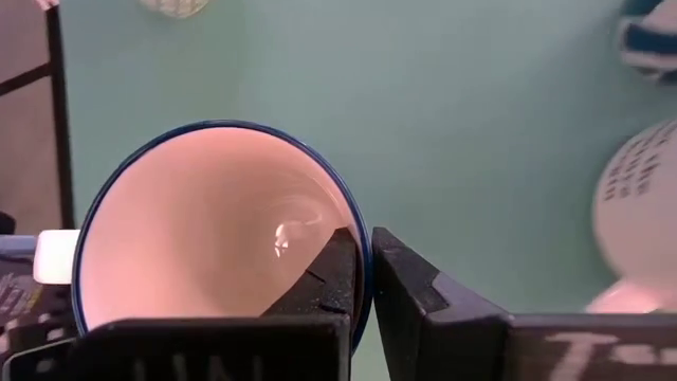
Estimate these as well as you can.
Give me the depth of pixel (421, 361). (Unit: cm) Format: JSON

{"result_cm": 6.3}

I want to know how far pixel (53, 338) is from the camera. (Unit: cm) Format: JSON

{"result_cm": 23.4}

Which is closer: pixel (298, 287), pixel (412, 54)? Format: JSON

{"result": "pixel (298, 287)"}

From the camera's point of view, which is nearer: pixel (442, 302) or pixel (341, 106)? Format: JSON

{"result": "pixel (442, 302)"}

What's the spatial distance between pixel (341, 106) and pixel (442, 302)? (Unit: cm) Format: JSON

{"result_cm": 17.9}

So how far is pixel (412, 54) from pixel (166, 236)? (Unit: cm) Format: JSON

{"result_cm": 17.6}

